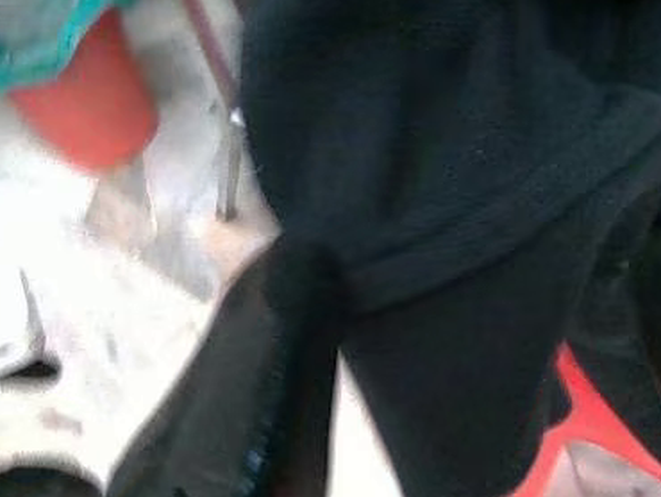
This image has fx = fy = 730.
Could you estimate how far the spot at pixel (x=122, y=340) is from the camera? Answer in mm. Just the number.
1148
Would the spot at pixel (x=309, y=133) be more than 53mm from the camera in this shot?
Yes
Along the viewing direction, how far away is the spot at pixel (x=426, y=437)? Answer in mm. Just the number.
113
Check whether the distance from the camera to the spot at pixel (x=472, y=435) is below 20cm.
Yes
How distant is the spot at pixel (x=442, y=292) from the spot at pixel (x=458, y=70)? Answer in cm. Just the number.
3.2
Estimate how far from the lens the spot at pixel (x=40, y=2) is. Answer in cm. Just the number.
104.8
